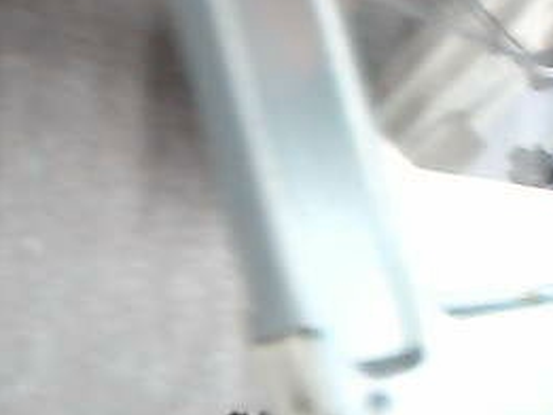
Depth to the oven door at [295, 164], please.
=> 9.9 cm
How far off is point [255, 191] from the oven door at [295, 164]?
=> 0.7 cm
dist point [441, 310] to point [191, 331]?
=> 12.2 cm
Work out how far point [284, 58] is from the camera's viewpoint.
=> 10.3 cm
Looking at this photo, what's the depth of point [441, 310]?
=> 11.6 cm
